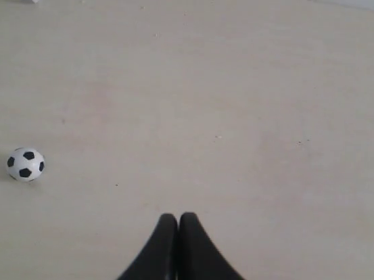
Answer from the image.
<question>In this wrist-cam shot, is the ball seen at (25,165) on the left or the right side of the fingers?</question>
<answer>The answer is left.</answer>
<question>tcp to the ball seen at (25,165) along the approach axis, how far</question>
<answer>0.204 m more.</answer>
